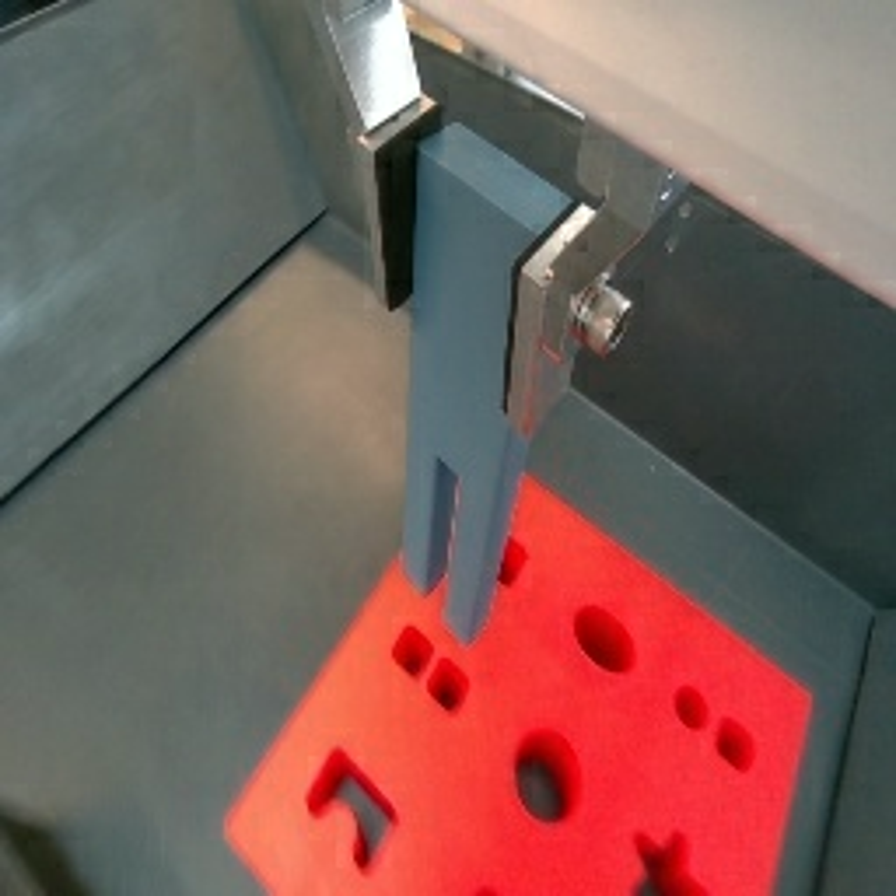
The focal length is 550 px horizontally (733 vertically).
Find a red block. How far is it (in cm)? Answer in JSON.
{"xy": [666, 747], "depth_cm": 29.0}
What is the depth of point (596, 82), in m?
0.076
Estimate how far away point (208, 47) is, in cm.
48.8
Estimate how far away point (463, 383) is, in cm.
15.6
